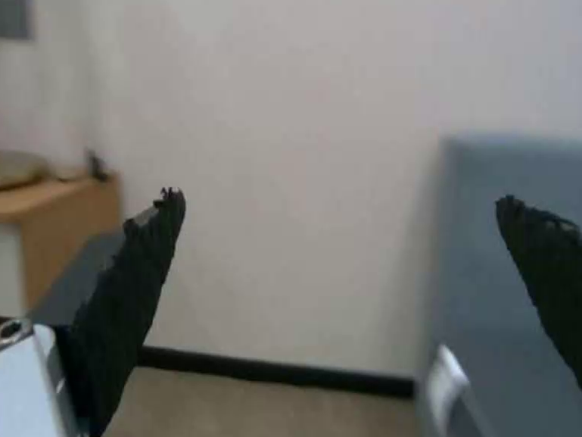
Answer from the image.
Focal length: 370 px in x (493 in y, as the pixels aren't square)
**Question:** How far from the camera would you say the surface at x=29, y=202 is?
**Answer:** 28.8 inches

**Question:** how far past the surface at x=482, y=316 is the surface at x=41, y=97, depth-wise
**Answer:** 8.8 inches

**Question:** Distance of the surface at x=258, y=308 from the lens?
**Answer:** 40.7 inches

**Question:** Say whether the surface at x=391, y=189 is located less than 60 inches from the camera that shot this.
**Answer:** yes

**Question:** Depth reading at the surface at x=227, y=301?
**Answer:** 40.9 inches

